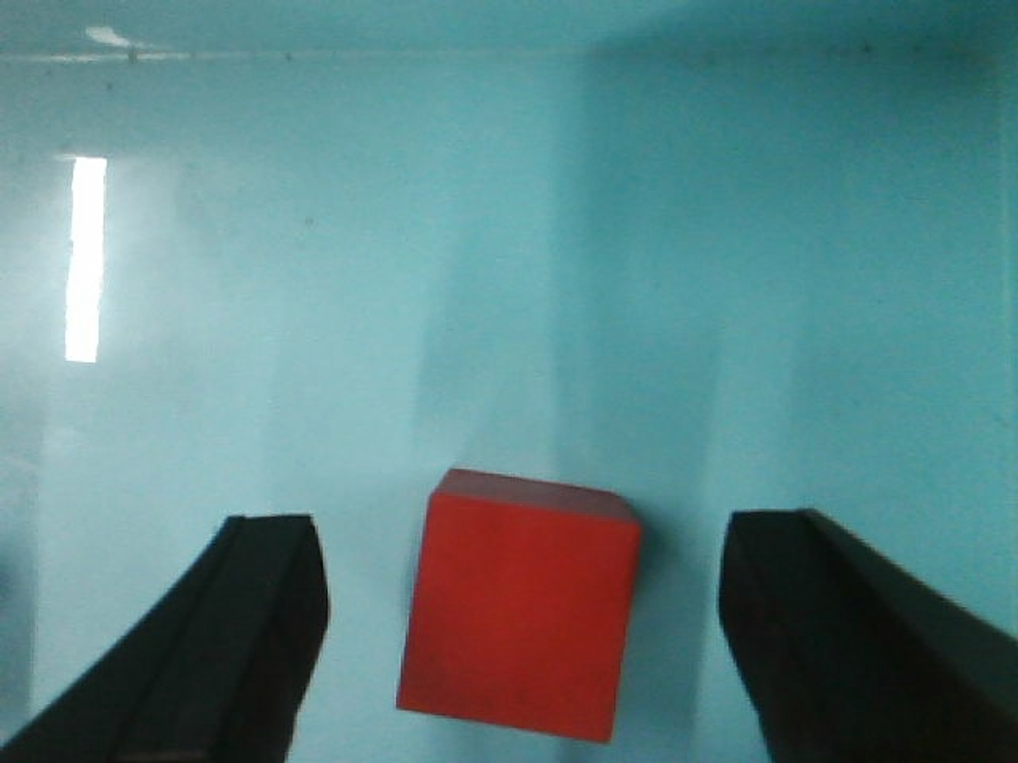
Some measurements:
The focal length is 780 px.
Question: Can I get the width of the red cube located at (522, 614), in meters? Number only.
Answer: 0.039

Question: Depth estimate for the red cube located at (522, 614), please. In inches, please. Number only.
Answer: 5.6

